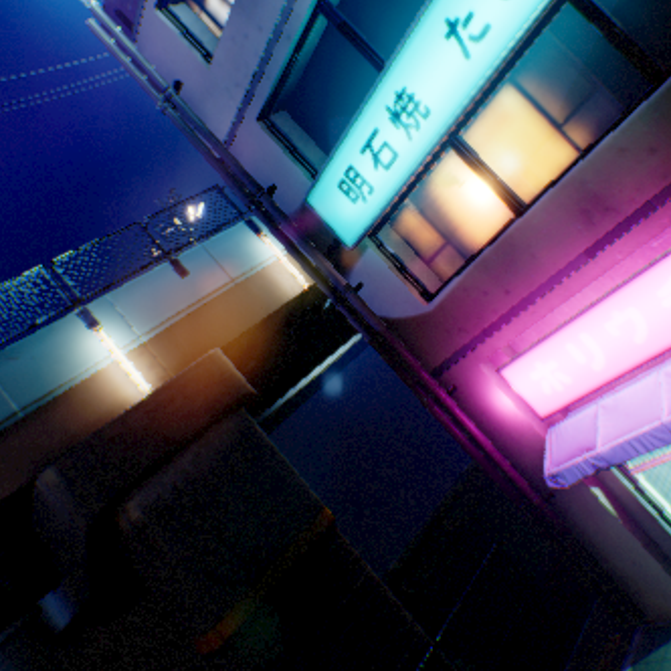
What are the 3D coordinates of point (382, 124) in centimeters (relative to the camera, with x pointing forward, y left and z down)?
(972, -76, -335)

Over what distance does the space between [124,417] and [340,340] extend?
938 centimetres

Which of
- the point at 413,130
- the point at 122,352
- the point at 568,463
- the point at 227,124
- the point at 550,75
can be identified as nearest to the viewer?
the point at 550,75

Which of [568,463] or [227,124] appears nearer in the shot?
[568,463]

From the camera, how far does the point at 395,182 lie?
401 inches

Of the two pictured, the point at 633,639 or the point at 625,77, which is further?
the point at 633,639

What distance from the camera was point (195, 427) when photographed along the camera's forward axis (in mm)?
13882

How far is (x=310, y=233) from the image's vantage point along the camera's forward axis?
12.3 metres

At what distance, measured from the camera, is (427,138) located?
9.33m

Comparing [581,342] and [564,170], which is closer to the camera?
[564,170]

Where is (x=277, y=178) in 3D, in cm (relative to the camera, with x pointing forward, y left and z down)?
(1212, 107, -305)

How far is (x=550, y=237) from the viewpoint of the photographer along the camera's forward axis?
8.99 m

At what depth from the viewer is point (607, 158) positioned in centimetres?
783

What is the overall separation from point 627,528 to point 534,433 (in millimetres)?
2113

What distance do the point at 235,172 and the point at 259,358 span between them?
8.70m

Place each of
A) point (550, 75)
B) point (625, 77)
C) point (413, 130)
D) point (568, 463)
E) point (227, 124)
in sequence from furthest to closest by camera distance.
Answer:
point (227, 124) → point (568, 463) → point (413, 130) → point (550, 75) → point (625, 77)

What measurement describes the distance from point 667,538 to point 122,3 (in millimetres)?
14068

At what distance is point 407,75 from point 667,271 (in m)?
4.53

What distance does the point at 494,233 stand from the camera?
10.3 meters

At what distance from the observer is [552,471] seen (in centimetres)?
1065

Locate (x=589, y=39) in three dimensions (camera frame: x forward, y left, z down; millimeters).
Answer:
(7770, -3320, -3879)

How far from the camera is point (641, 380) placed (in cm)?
952

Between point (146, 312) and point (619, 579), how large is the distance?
11137 mm
